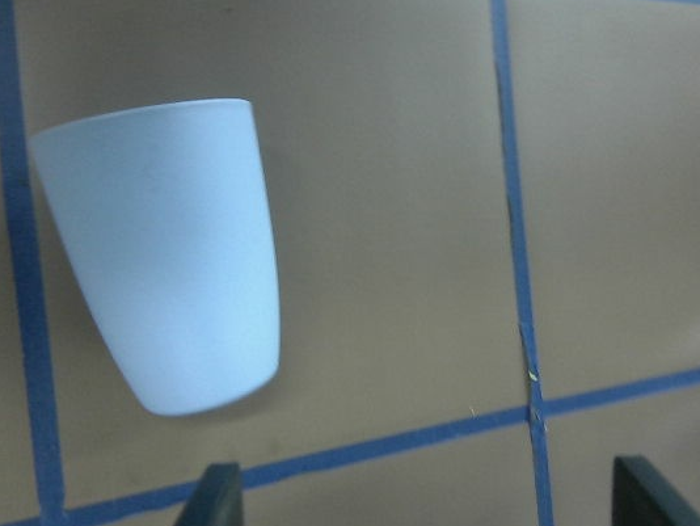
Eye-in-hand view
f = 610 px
<question>How far off is the surface at [604, 450] from whoever took this picture? Report lengths in metres. Number only.</question>
<answer>0.345</answer>
<question>Estimate how far from the lens the surface at [216, 307] is. Report lengths in metres. Number only.</question>
<answer>0.224</answer>
<question>How far is it from the surface at [466, 475] over to the surface at [405, 266]? Report lengths in metres. Number only.</question>
<answer>0.114</answer>
<question>How far is the surface at [252, 222] from where the picture was taken? Report lengths in metres. Number only.</question>
<answer>0.233</answer>
<question>Tell me how far into the scene the surface at [405, 266] sits, measured from the camera. Report lengths in metres. Number only.</question>
<answer>0.296</answer>
<question>How far is the surface at [216, 307] away from the surface at [104, 230]? Report lengths in metres. Number only.</question>
<answer>0.047</answer>
